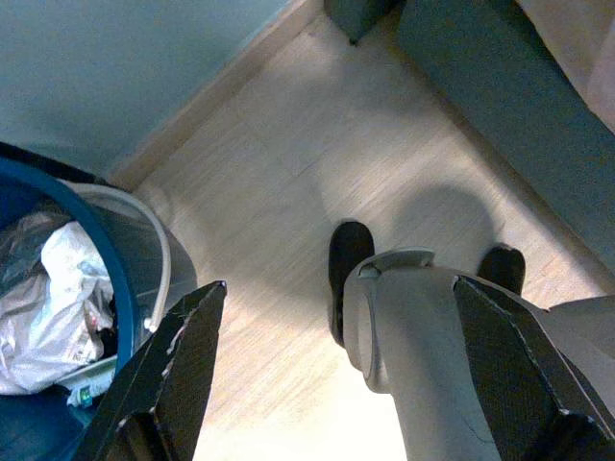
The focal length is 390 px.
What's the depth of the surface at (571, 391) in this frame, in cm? The depth is 6.8 centimetres.
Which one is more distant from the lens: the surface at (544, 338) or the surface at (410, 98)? It's the surface at (410, 98).
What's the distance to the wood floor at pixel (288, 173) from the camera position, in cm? Estimated at 62.4 centimetres.
